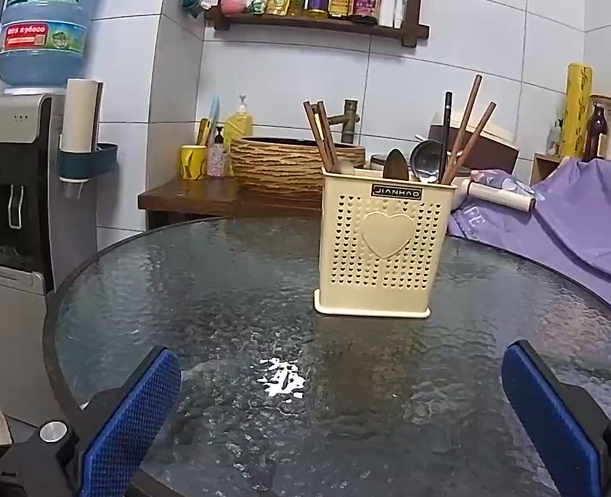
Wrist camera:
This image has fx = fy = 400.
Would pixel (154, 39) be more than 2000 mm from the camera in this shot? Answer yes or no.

No.

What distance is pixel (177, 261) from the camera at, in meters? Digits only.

0.558

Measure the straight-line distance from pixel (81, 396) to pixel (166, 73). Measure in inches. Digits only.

39.2

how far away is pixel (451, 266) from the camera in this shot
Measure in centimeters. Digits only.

63.1

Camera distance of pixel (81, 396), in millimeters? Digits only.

265

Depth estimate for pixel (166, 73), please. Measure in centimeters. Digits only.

102.1

